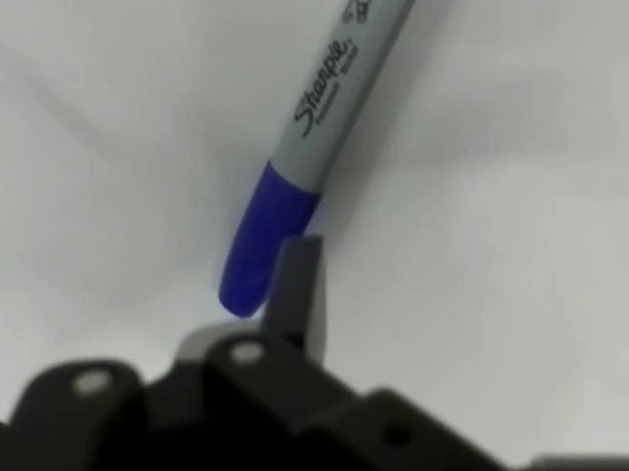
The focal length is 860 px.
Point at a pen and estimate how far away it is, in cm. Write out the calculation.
Position in the image: (350, 62)
Edge pixels: (297, 102), (351, 128)
Apparent size = sqrt((351 - 297)^2 + (128 - 102)^2) = 60 px
Real size: about 1.9 cm
Depth = focal length * real size / apparent size = 860 * 1.9 / 60 = 27.2 cm
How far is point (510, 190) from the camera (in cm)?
29.5
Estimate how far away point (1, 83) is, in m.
0.268
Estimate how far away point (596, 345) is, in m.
0.318
